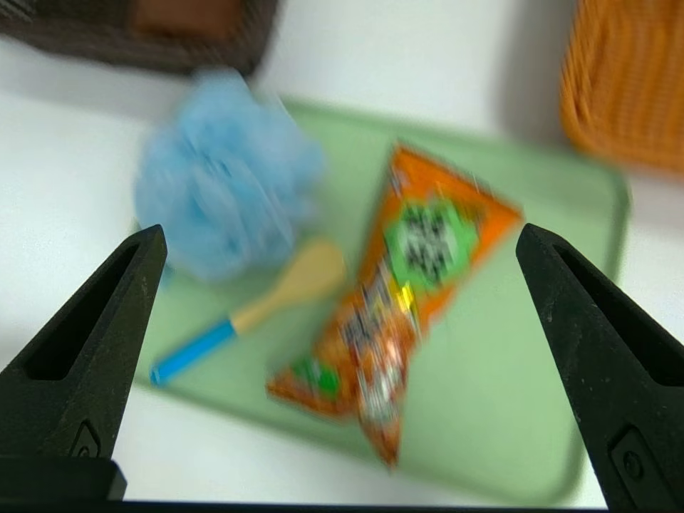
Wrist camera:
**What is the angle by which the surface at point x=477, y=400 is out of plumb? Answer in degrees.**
Around 90°

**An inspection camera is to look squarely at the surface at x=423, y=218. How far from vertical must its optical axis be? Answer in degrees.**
Around 26°

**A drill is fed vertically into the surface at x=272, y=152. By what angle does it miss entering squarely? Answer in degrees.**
Around 28°

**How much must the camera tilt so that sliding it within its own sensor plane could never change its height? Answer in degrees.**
Around 12°

